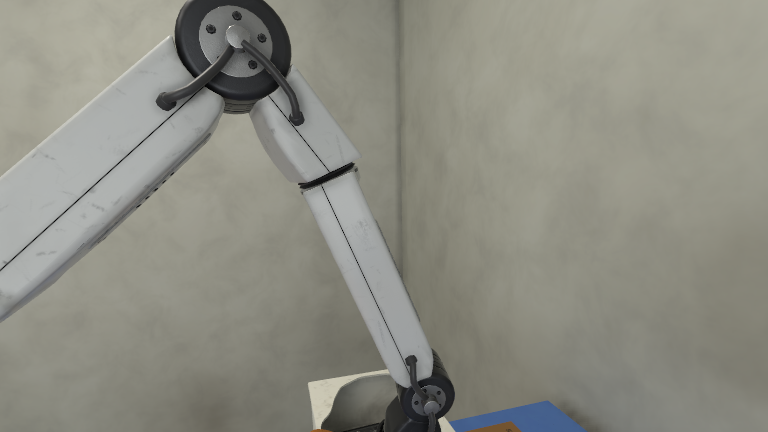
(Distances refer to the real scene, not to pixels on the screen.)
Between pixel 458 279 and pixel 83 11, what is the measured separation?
5.930 ft

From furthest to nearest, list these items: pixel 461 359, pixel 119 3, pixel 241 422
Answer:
pixel 241 422
pixel 119 3
pixel 461 359

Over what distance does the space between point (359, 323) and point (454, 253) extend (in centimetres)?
78.5

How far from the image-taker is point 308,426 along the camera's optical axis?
6.358 ft

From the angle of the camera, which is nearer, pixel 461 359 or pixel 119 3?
pixel 461 359

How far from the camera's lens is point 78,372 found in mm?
1628

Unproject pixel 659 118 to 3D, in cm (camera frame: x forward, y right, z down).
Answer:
(65.6, 47.3, -16.7)

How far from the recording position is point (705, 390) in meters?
0.606

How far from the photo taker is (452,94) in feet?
4.531

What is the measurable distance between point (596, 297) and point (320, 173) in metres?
0.739

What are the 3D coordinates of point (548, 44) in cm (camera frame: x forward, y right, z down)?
(90.4, 38.9, -40.5)

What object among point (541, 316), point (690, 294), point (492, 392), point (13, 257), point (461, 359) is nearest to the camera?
point (13, 257)

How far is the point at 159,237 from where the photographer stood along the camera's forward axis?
5.481 ft

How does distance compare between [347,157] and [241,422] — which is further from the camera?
[241,422]

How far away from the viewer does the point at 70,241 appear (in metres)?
0.228

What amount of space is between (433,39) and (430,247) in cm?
84.2

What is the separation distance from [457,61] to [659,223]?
895mm

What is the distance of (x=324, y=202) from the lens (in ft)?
1.000

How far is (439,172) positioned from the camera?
151.7cm

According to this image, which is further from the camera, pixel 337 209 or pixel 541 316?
pixel 541 316

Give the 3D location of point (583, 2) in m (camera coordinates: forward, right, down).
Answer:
(0.800, 0.417, -0.446)

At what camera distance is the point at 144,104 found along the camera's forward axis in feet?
0.781

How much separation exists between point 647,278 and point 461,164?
0.741m
